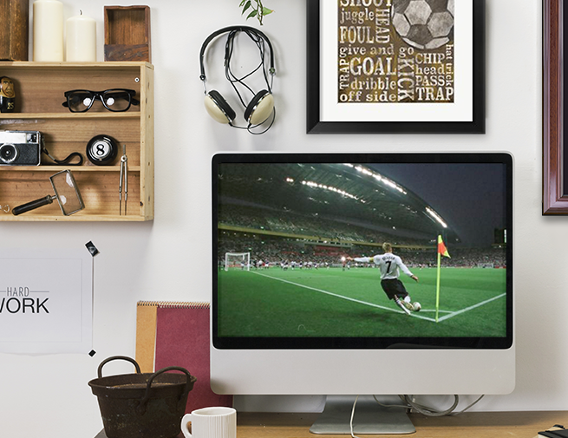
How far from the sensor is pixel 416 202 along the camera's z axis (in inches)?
64.6

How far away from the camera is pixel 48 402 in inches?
77.8

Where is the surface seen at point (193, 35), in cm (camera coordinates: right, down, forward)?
(-21, -44, 191)

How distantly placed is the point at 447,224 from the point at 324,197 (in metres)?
0.27

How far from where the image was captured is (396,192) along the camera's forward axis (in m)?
1.65

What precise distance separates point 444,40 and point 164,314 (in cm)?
92

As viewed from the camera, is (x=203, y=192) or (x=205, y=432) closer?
(x=205, y=432)

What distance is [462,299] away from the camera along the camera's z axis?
5.35 feet

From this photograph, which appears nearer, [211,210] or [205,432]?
[205,432]

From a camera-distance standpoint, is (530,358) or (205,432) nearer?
(205,432)

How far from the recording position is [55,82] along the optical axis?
1.94 meters

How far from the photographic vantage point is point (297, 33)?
6.16 ft

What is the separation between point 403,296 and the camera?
5.39ft

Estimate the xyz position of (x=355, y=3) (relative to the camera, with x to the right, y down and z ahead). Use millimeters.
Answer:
(169, -513, 1840)

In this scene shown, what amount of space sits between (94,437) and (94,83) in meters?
0.83

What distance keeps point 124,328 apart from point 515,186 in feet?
3.29

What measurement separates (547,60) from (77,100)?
3.65ft

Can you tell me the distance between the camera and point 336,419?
1742 millimetres

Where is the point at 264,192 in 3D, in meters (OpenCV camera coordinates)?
(-0.04, -0.06, 1.68)

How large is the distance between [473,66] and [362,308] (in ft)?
2.09

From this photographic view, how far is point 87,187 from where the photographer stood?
193 centimetres
